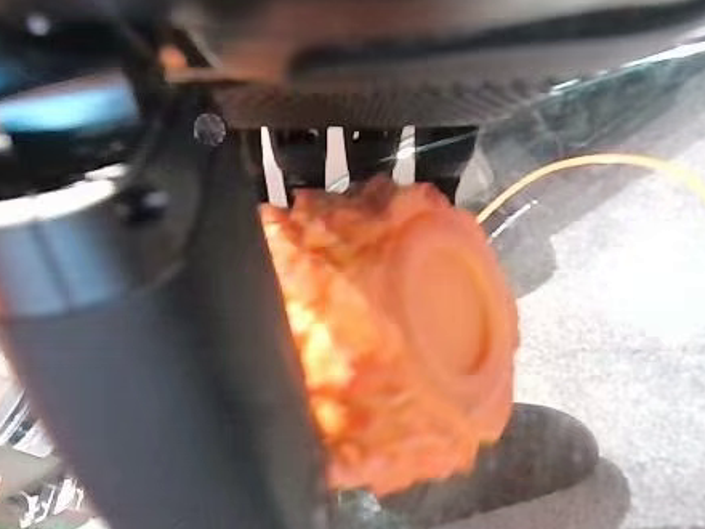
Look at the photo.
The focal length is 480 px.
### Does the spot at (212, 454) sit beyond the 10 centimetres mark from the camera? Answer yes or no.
no

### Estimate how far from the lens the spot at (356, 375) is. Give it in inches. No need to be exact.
4 inches

